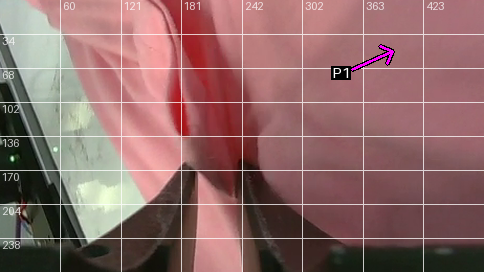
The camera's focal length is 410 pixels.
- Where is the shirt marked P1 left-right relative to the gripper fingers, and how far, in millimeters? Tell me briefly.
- Around 44mm right.
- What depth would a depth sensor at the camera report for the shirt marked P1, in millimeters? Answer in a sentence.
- It's 101mm away.
